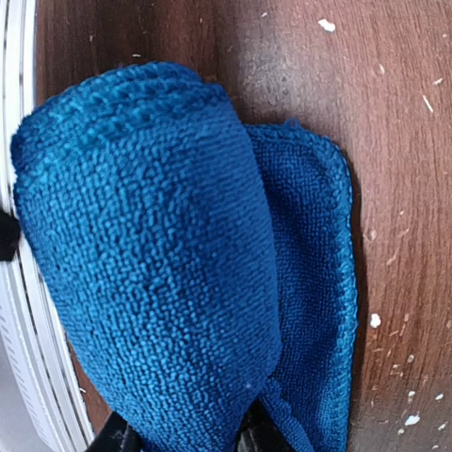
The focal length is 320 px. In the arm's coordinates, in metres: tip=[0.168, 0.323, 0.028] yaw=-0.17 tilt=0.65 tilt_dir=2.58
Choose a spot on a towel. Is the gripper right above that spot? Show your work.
Towel: pixel (189, 294)
Going straight down, the gripper lands at: (224, 362)
Gap right in the picture ≈ 0.017 m, ignoring height (the point only appears left of the landing spot because of the viewpoint)
Gap up in the picture ≈ 0.049 m
Picture right, in the arm's axes = (cos(yaw), sin(yaw)) = (cos(-0.17), sin(-0.17)) = (0.986, -0.169)
Picture up, in the arm's axes = (-sin(yaw), cos(yaw)) = (0.169, 0.986)
Move = gap right · picture right + gap up · picture up = 0.017 · (0.986, -0.169) + 0.049 · (0.169, 0.986) = (0.025, 0.045) m
Target = tip + move = (0.168, 0.323) + (0.025, 0.045) = (0.193, 0.368) m
Distance to move = √(0.025² + 0.045²) = 0.051 m
Lined up (within 0.02 m)? 0.051 ≥ 0.02, so no
